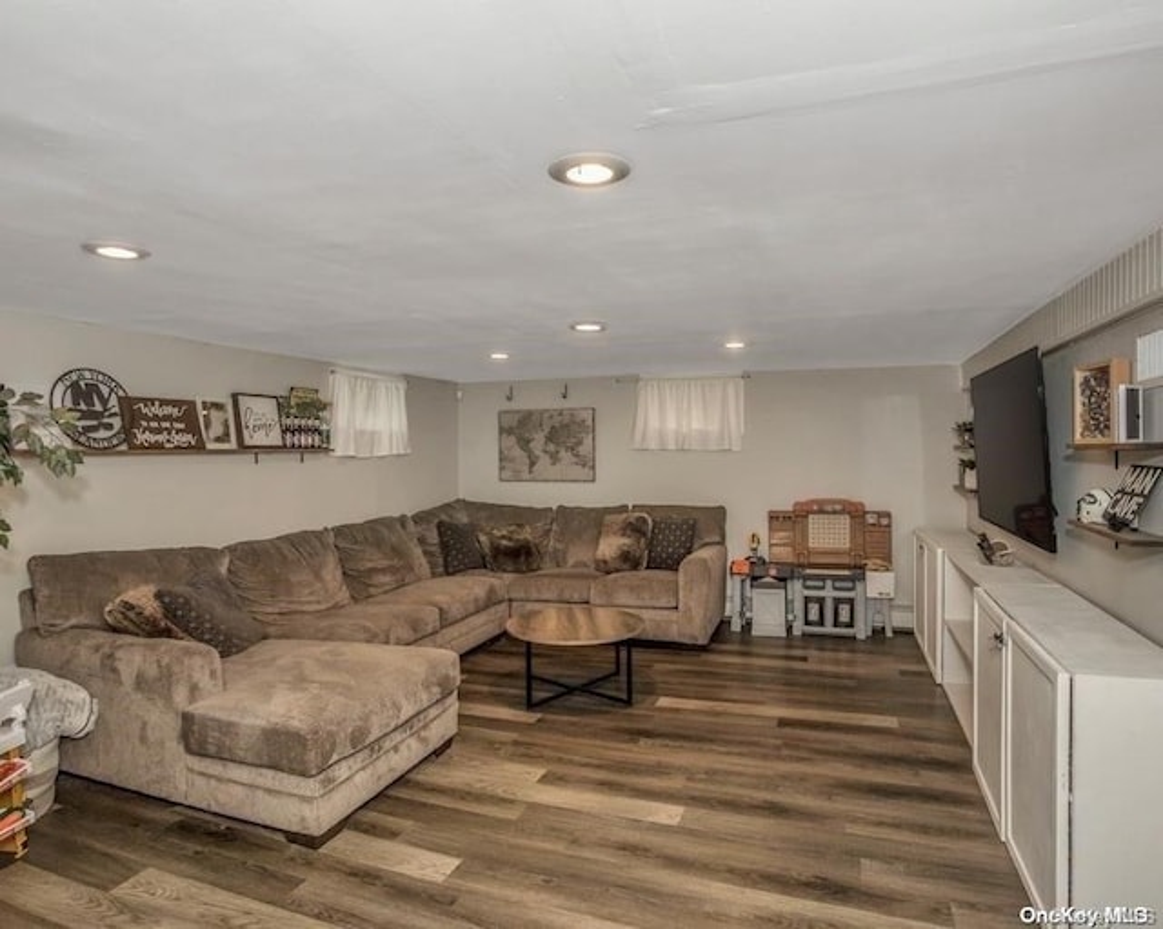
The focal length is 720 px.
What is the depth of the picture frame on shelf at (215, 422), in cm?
407.0
